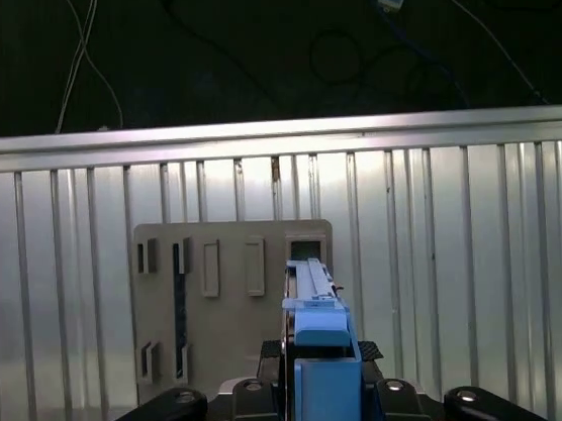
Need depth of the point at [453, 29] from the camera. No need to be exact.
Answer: about 1.2 metres
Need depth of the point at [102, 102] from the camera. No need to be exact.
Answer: about 1.3 metres
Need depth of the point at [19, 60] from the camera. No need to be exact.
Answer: about 1.3 metres
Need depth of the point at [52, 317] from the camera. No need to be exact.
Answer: about 0.4 metres
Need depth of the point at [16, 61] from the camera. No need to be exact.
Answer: about 1.3 metres
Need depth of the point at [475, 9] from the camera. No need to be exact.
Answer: about 1.2 metres
